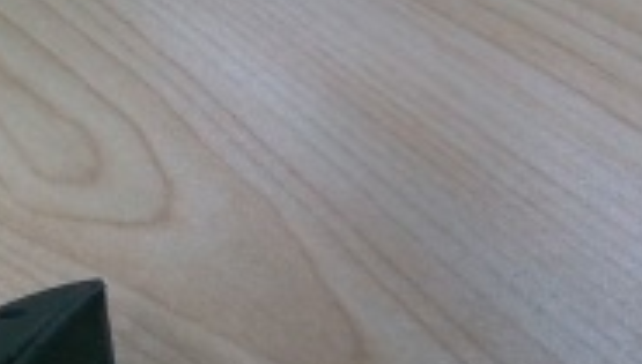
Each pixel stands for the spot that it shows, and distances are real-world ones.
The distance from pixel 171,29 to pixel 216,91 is 1.6 cm.
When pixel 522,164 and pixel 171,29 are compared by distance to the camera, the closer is pixel 522,164.
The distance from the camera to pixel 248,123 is 11.9 cm.
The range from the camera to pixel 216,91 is 12.3 cm.
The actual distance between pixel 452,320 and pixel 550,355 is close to 1.4 cm.
